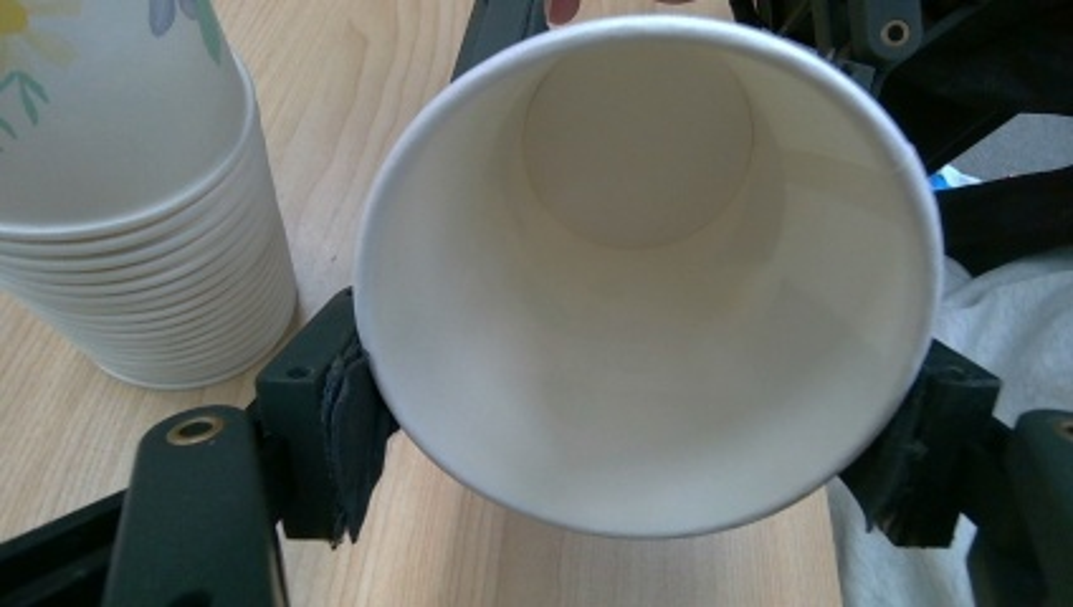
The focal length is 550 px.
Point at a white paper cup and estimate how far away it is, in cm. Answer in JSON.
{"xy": [646, 282], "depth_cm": 12.6}
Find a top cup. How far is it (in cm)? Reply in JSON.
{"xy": [120, 82], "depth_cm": 9.5}
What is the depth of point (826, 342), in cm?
8.4
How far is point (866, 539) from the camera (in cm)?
22.8
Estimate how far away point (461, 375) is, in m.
0.092
